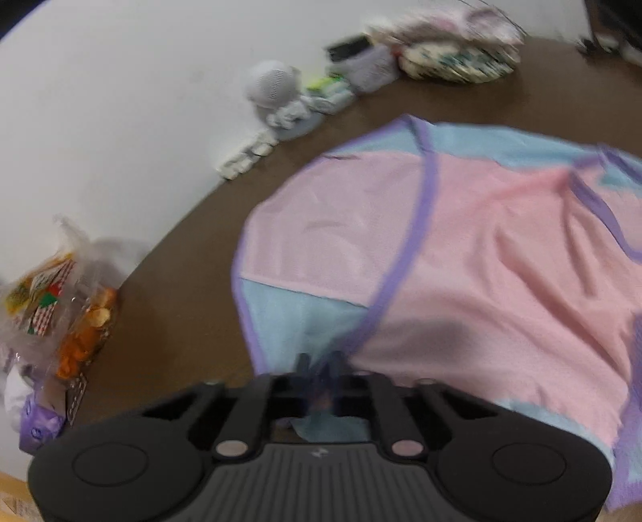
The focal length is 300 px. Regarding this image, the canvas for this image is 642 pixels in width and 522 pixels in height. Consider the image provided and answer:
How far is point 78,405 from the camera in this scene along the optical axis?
0.260 meters

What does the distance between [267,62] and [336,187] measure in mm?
273

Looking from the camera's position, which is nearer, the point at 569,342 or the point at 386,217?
the point at 569,342

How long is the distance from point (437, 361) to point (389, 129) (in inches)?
10.00

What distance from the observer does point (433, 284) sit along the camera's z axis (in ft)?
0.488

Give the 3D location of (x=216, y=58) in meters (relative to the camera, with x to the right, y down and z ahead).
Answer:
(-0.165, -0.365, 0.341)

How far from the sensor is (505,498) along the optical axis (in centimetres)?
3.6

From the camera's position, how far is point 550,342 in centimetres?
10.1

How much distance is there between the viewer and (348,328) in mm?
165

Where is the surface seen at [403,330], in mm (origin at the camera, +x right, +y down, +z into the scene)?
(42, 20, 147)

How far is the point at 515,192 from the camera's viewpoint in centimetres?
15.9

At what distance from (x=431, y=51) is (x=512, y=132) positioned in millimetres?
196

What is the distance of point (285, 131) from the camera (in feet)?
1.356

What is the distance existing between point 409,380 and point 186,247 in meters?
0.289

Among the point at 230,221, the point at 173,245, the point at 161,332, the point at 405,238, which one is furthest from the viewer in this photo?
the point at 173,245

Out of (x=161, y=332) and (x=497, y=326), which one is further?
(x=161, y=332)

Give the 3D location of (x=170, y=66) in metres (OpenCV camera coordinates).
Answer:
(-0.233, -0.346, 0.318)

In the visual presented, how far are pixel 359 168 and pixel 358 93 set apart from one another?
245mm

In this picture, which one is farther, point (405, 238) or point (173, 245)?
point (173, 245)

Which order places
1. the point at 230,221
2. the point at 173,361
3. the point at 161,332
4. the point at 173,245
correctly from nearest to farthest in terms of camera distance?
the point at 173,361 < the point at 161,332 < the point at 230,221 < the point at 173,245

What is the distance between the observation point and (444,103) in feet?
0.881

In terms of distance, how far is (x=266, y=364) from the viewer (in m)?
0.175

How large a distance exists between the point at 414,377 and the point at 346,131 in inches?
11.50
